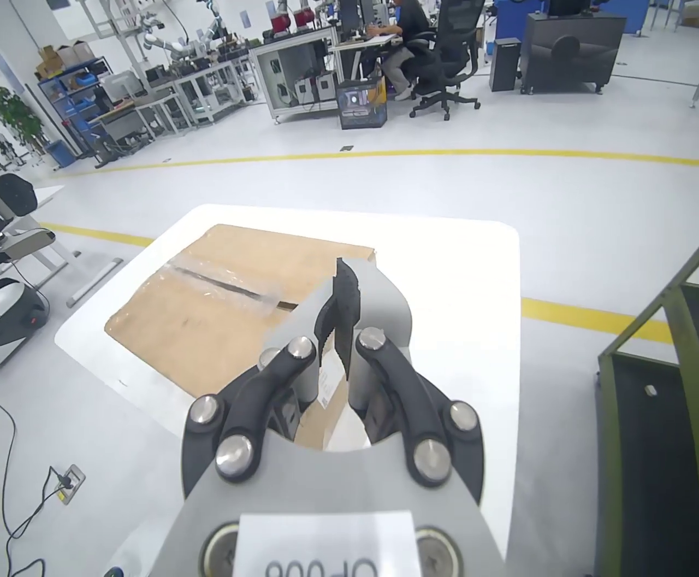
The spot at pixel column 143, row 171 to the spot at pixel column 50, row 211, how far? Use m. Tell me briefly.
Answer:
About 1.34 m apart.
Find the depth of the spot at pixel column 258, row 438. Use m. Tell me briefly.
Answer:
Close to 0.06 m.
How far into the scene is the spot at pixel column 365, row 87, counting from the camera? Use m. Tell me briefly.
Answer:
The camera is 2.64 m from the spot at pixel column 365, row 87.
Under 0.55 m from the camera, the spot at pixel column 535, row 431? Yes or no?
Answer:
No
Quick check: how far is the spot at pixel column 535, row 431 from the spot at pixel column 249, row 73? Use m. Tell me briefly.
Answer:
6.61 m
